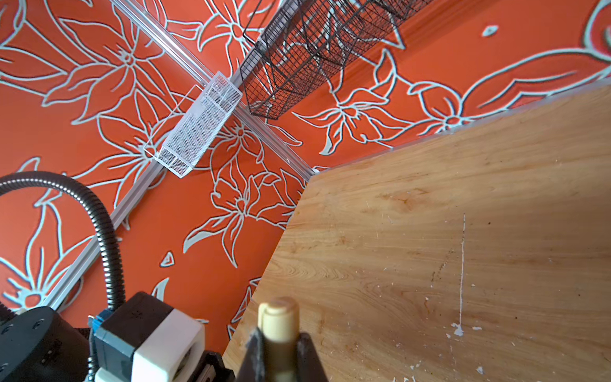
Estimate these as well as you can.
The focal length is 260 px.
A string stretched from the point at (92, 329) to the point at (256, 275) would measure 746 mm.
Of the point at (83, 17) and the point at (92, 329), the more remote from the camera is the point at (83, 17).
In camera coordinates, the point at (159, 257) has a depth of 679 mm.
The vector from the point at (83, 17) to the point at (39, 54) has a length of 146 mm.
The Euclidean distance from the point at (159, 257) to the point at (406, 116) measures 709 mm.
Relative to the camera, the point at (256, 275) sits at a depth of 839 mm.
